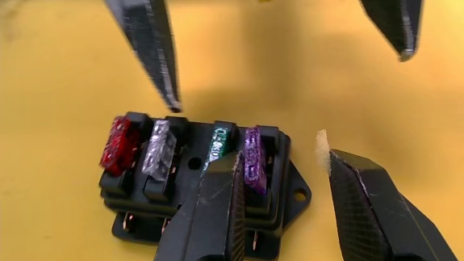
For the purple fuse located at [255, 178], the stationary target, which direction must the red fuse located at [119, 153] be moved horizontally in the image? Right.
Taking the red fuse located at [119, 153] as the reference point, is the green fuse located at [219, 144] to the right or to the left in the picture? Right.
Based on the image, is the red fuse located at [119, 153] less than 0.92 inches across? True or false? True.
